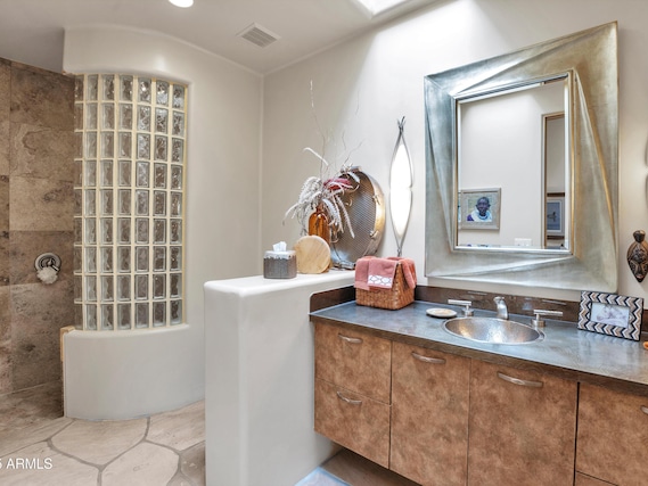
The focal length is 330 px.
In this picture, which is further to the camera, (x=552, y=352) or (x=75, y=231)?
(x=75, y=231)

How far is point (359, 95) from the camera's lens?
2.32m

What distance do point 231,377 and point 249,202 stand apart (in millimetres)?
1751

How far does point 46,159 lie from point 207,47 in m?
1.70

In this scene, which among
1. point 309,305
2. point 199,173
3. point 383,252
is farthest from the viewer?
point 199,173

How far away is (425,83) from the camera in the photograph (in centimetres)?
196

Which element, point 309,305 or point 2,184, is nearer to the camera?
point 309,305

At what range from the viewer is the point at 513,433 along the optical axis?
45.7 inches

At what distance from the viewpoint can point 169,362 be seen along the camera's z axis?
2.49 metres

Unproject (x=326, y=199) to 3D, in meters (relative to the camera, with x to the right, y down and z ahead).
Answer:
(0.02, -0.28, 2.15)

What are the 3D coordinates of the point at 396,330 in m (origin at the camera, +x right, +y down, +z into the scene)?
(0.32, 0.38, 1.44)

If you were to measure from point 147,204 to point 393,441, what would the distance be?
2.18 metres

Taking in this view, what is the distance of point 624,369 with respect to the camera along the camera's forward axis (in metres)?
1.02

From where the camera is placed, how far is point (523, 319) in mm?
1623

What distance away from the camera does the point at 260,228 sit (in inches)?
120

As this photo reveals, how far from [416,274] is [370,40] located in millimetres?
1614

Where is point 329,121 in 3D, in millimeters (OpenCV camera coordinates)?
(47, -912, 2502)

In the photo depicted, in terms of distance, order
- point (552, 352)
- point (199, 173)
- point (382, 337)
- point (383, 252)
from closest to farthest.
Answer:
point (552, 352) → point (382, 337) → point (383, 252) → point (199, 173)

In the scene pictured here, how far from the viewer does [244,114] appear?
289cm

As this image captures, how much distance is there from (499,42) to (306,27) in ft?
4.05

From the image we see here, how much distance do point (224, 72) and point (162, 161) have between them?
913 millimetres

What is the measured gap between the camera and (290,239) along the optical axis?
2.82m
